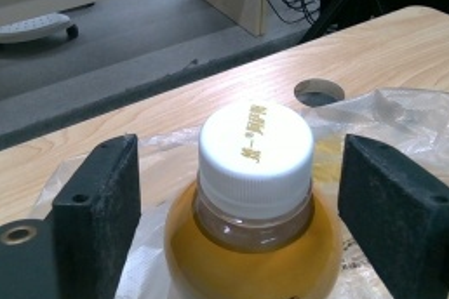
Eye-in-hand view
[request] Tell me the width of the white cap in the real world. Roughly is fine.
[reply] 0.03 m
